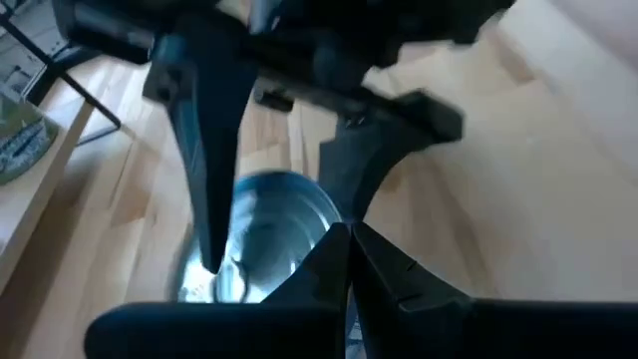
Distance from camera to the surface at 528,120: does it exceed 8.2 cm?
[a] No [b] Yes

b

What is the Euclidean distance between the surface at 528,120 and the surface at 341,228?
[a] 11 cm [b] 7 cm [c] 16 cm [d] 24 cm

c

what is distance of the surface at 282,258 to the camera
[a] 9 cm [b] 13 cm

b

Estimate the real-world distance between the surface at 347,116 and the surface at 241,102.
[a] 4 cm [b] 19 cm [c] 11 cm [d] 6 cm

d

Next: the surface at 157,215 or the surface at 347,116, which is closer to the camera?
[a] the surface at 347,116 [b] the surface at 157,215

a

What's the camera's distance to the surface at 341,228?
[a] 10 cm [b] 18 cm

a

